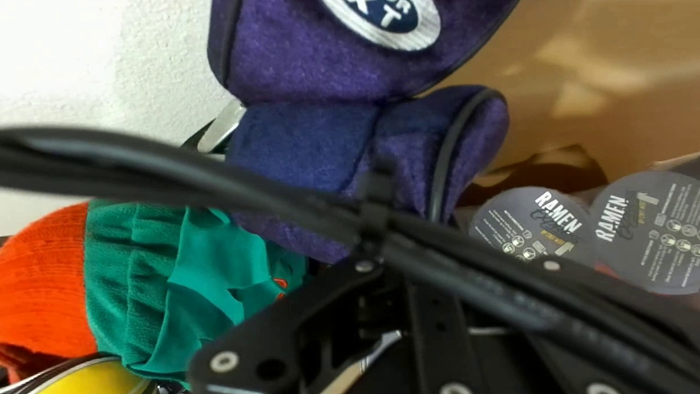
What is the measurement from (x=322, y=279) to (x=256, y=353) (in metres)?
0.032

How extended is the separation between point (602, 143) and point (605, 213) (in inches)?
5.02

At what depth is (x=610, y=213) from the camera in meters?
0.335

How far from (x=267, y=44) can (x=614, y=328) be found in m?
0.176

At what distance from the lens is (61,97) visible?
577 mm

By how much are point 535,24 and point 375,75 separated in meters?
0.278

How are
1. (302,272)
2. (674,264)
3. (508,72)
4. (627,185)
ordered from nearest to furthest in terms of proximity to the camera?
1. (674,264)
2. (627,185)
3. (508,72)
4. (302,272)

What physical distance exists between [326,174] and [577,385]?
5.48 inches

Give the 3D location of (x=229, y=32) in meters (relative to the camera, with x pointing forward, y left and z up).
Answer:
(0.200, 0.057, 0.078)

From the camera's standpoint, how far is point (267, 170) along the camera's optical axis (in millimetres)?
209

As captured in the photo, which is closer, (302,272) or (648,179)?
(648,179)

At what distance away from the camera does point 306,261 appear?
1.474 feet

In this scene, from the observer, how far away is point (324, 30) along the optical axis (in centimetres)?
18.4

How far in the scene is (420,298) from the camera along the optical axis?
10.0 cm

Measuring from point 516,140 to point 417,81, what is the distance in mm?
273

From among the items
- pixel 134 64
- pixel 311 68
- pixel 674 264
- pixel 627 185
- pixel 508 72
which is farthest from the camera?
pixel 134 64

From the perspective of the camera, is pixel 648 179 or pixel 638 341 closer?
pixel 638 341

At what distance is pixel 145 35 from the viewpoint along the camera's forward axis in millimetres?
470

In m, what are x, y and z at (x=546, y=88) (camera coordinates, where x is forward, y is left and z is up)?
(0.402, -0.190, 0.105)

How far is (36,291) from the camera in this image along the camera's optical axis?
0.302m

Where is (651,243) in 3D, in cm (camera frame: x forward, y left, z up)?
(31.9, -23.2, -3.6)

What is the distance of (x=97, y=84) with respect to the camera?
0.554 metres

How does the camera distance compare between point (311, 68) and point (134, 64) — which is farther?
point (134, 64)
